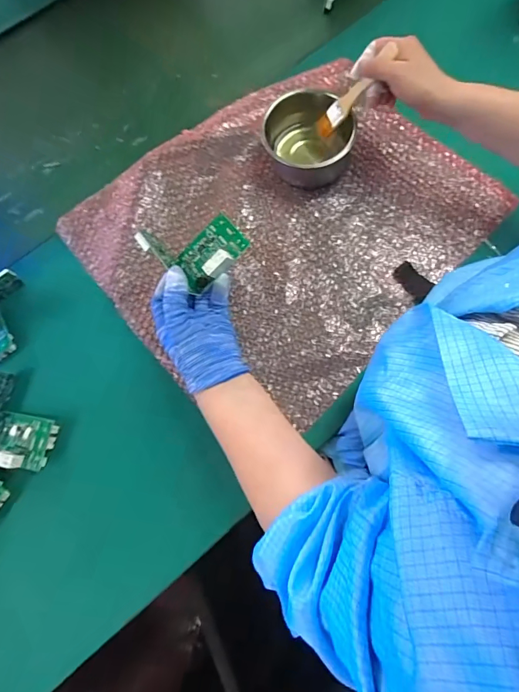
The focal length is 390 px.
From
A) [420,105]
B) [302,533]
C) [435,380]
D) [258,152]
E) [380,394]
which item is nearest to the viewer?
[435,380]

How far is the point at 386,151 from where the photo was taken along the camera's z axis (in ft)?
1.663

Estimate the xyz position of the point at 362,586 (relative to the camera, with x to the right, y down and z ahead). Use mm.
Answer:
(63, 138, 257)

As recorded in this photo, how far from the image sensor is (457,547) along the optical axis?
18.8 centimetres

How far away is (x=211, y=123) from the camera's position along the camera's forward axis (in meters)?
0.523

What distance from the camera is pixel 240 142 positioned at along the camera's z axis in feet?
1.730

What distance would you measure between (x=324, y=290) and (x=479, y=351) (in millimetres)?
281

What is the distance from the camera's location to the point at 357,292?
486 millimetres

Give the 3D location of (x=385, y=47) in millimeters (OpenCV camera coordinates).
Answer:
(137, -323, 368)

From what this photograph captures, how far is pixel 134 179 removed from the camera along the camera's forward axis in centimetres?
53.6

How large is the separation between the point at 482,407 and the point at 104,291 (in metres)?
0.473

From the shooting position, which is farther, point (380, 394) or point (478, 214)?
point (478, 214)

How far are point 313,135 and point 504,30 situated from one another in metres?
0.344

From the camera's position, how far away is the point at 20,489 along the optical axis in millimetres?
507

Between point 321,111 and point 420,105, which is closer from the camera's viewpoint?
point 420,105

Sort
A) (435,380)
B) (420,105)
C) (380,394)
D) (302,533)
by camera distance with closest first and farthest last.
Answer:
(435,380) < (380,394) < (302,533) < (420,105)

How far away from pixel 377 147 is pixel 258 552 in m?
0.501

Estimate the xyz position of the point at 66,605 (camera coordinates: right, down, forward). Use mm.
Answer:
(-199, 264, 484)

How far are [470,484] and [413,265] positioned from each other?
1.185 feet

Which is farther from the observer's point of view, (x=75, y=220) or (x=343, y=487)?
(x=75, y=220)

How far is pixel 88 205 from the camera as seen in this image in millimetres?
552

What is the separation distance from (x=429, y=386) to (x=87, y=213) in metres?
0.509

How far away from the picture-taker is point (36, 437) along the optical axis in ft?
1.645
